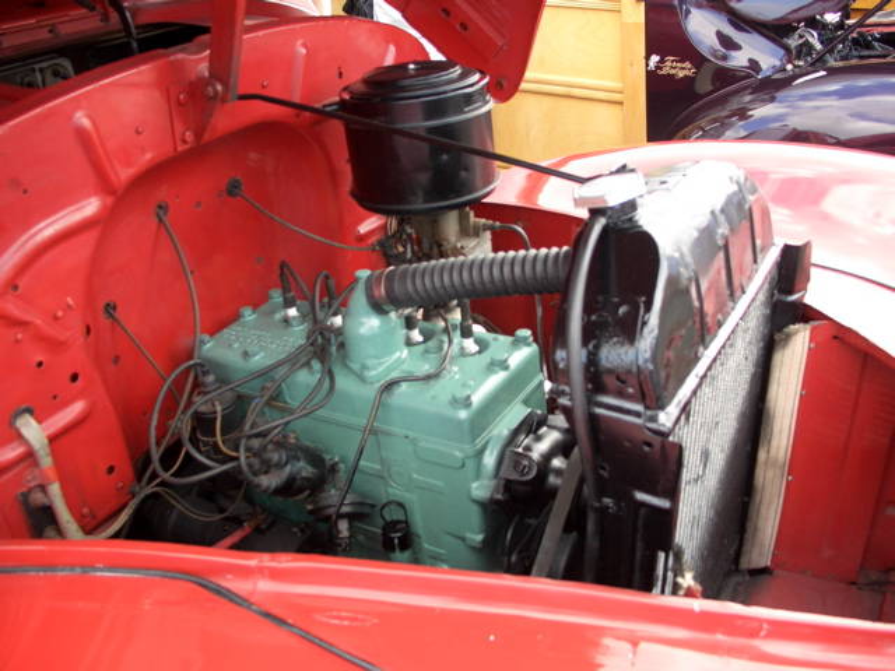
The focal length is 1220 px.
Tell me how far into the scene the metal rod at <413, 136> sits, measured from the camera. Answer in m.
1.79 m.
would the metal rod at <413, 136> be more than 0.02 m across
No.
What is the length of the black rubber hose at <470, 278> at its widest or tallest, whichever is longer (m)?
0.28 m.
